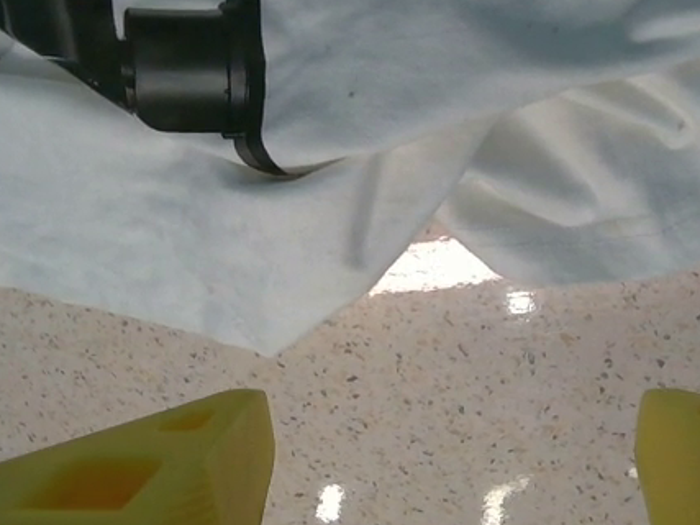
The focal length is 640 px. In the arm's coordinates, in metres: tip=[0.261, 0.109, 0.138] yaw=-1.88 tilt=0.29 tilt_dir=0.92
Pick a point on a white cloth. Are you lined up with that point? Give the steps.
White cloth: at (592, 23)
Where the gripper would land: (556, 156)
Offset right in the image ≈ 0.008 m
Offset up in the image ≈ 0.043 m
Image right, in the arm's axes = (cos(yaw), sin(yaw)) = (cos(-1.88), sin(-1.88)) = (-0.304, -0.953)
Image up, in the arm's axes = (-sin(yaw), cos(yaw)) = (0.953, -0.304)
Move = offset right × image right + offset up × image up = 0.008 × (-0.304, -0.953) + 0.043 × (0.953, -0.304) = (0.039, -0.021) m
Target = tip + move = (0.261, 0.109) + (0.039, -0.021) = (0.300, 0.088) m
Distance to move = √(0.039² + (-0.021)²) = 0.044 m
Lined up (within 0.02 m)? 0.044 ≥ 0.02, so no
